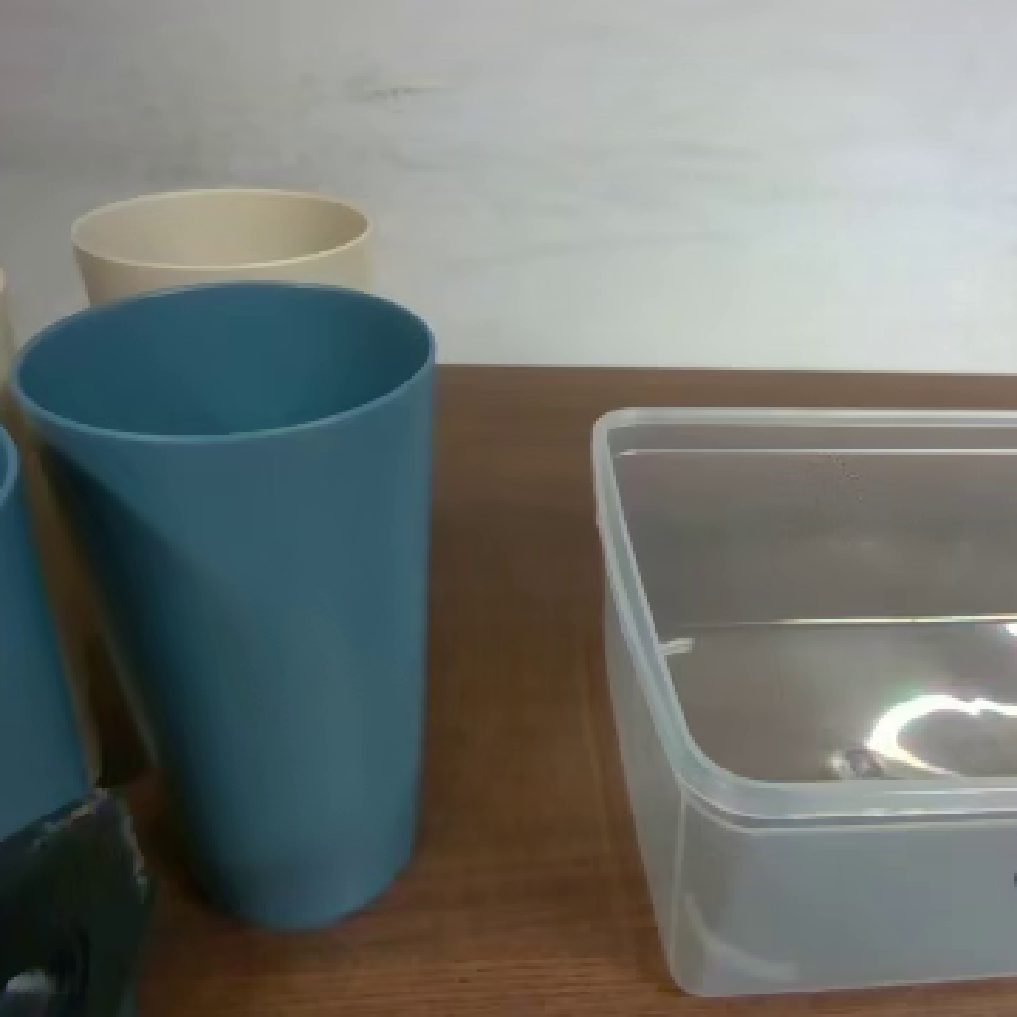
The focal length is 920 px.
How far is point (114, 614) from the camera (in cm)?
20.1
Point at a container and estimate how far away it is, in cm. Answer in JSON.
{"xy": [959, 605], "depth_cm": 40.6}
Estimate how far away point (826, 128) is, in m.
0.56
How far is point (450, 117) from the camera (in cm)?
53.2
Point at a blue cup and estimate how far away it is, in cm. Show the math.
Position in the image: (230, 396)
Endpoints: (194, 288), (408, 853)
Apparent size = sqrt((408 - 194)**2 + (853 - 288)**2) = 604 px
Actual size ~ 17.4 cm
Depth = focal length * actual size / apparent size = 920 * 17.4 / 604 = 26.5 cm
